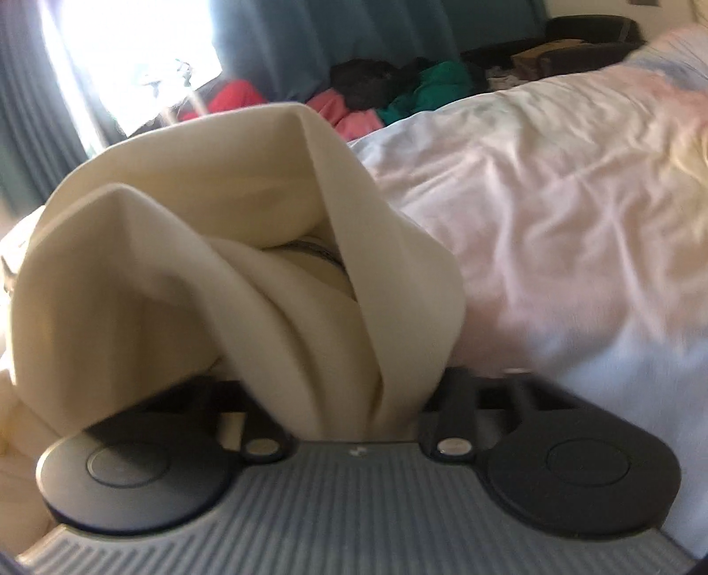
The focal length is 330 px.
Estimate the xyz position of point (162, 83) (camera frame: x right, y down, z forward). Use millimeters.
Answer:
(-580, -566, 707)

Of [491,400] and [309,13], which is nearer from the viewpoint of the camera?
[491,400]

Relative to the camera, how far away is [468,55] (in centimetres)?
121.3

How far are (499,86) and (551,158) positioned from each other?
92.2 centimetres

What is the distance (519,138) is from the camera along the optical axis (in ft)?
0.997

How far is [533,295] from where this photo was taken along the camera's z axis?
6.41 inches

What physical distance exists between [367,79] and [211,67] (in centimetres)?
71.5

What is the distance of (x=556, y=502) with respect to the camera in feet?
0.125

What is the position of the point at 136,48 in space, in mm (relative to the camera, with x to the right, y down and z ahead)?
(-1076, -1098, 999)

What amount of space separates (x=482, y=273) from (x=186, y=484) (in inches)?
7.26

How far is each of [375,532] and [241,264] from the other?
70 millimetres

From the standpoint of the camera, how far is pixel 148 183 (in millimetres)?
80

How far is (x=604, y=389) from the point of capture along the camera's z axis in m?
0.108

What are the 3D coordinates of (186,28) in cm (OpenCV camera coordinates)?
(-79.3, -112.5, 100.6)

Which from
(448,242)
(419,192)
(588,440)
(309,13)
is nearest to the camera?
(588,440)

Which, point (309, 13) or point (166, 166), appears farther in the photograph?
point (309, 13)

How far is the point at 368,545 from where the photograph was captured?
0.037m

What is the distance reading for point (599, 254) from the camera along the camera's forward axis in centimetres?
16.3

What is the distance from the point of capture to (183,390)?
75mm

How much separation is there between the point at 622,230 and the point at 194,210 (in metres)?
0.237

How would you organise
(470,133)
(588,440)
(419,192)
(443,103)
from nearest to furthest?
(588,440) → (419,192) → (470,133) → (443,103)

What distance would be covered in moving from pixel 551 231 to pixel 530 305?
67mm

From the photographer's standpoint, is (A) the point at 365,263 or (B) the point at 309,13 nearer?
(A) the point at 365,263
